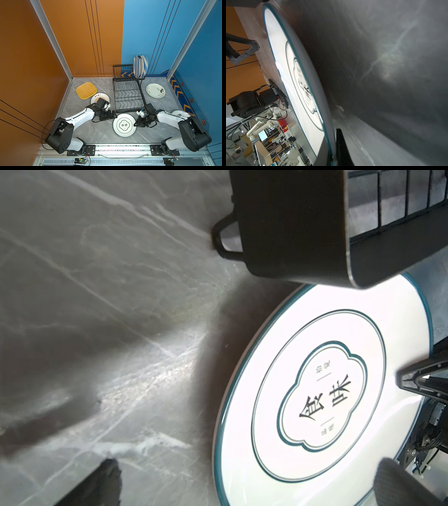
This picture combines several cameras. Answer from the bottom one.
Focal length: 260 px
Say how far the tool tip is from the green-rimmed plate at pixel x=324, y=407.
The green-rimmed plate at pixel x=324, y=407 lies roughly 12.3 centimetres from the fingertips.
